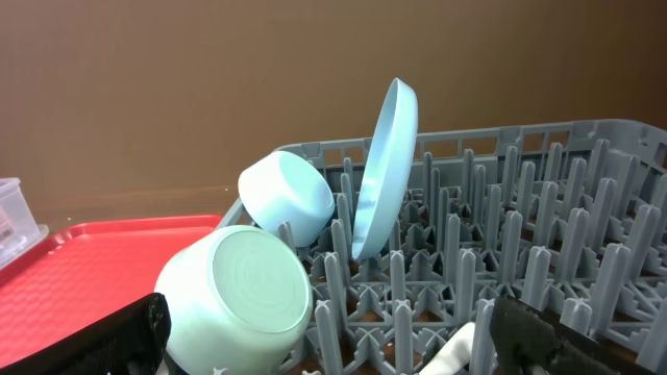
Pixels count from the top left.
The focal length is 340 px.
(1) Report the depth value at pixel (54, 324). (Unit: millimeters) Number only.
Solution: 366
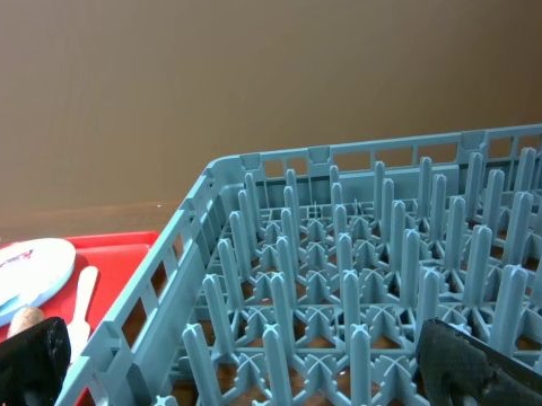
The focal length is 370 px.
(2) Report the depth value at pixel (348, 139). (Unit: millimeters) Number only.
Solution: 601
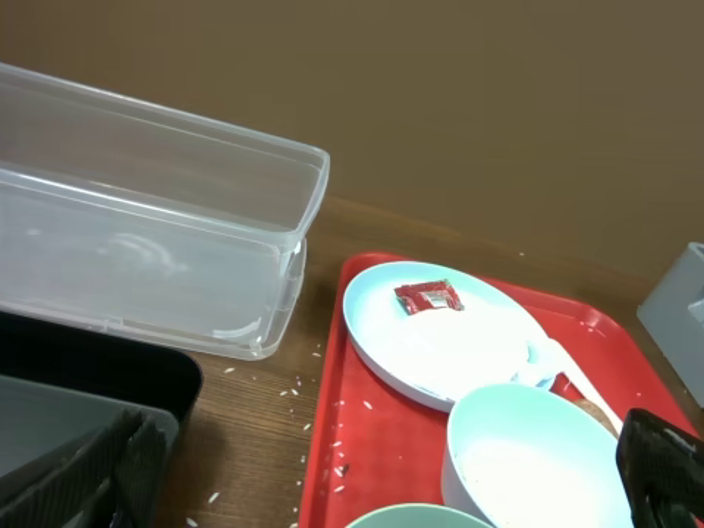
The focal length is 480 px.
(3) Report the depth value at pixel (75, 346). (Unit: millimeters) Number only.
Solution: 275
